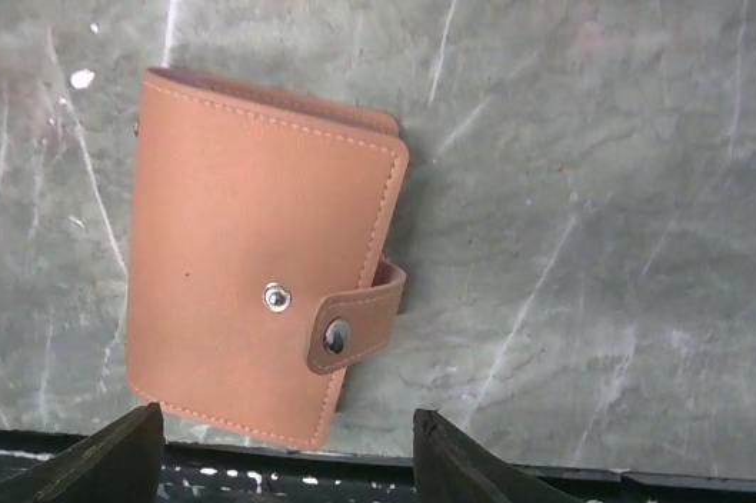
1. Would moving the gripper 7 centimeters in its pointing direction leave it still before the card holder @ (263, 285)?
No
